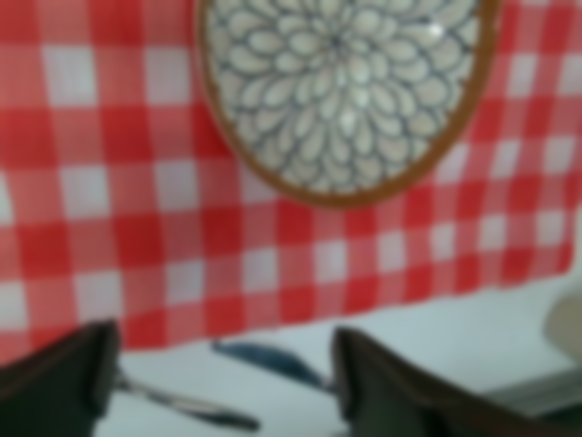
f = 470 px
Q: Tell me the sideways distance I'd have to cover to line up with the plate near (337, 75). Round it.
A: right: 3 inches
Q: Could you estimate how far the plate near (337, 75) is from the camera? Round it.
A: 12 inches
